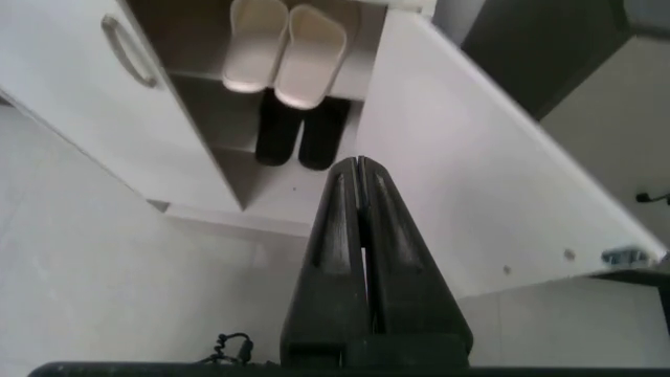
Question: Looking at this photo, what's the depth of the spot at [202, 57], in cm?
Answer: 51.1

